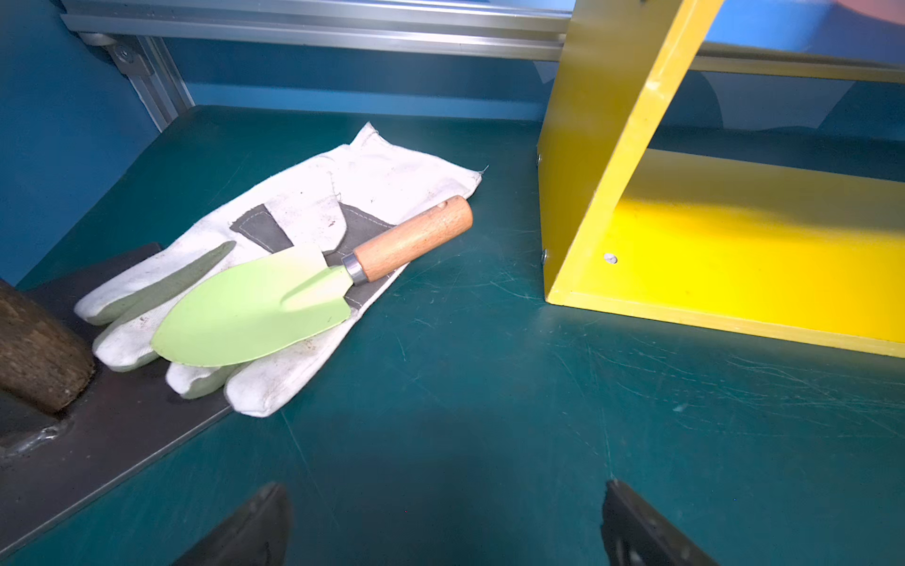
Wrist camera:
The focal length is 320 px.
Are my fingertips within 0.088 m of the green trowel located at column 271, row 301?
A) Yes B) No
B
